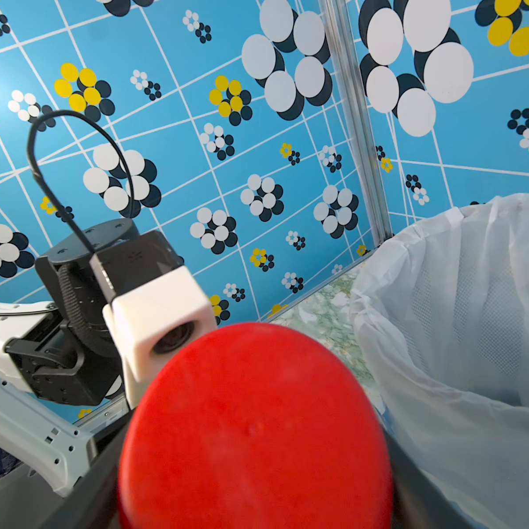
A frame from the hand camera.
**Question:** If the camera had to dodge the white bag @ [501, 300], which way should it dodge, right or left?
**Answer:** left

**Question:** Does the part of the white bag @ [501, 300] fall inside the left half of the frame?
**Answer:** no

